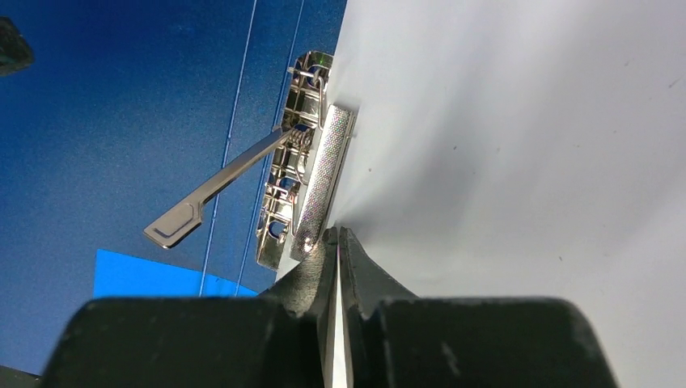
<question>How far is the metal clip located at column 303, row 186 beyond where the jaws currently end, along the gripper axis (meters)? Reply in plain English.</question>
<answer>The forward offset of the metal clip located at column 303, row 186 from the gripper's fingertips along the approach axis is 0.015m.</answer>
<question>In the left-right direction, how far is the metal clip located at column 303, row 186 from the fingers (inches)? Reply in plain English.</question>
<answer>The lateral offset of the metal clip located at column 303, row 186 from the gripper fingertips is 0.6in to the left.</answer>
